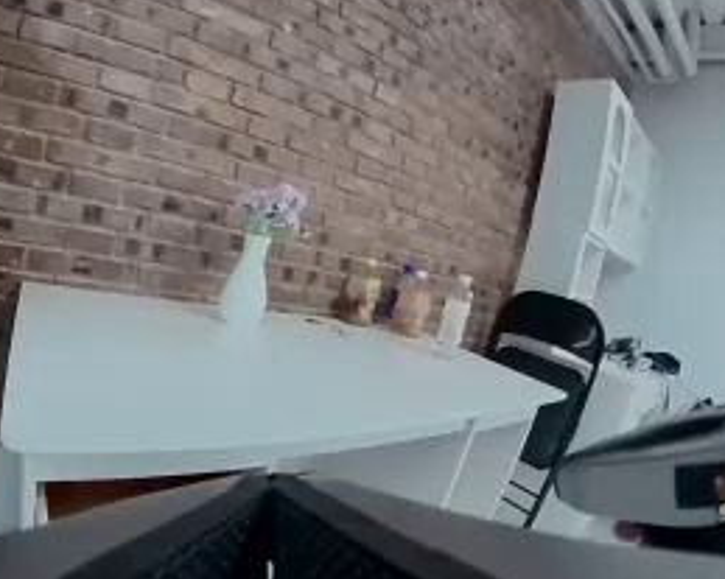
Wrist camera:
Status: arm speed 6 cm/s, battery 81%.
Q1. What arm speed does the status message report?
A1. The status message reports an arm speed of 6 cm/s.

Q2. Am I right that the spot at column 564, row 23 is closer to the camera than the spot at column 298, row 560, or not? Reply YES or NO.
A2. NO

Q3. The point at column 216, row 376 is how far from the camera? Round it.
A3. 60 cm

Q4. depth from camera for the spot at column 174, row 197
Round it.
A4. 89 cm

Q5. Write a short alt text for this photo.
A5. A tilted view of a white table with a vase of purple flowers and several bottles, beside a black folding chair.

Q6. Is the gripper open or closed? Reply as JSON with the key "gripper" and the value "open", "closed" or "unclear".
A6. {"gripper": "unclear"}

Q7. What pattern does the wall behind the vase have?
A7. It has a brick pattern with light mortar lines and scattered darker patches.

